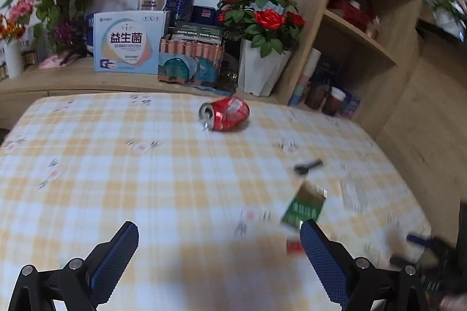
Turning the picture 90 degrees clockwise into portrait, which half would hold the blue-white box at column 127, row 38, the top or bottom?
top
Is a small rightward camera yaw a good way to centre the blue-white box at column 127, row 38?
no
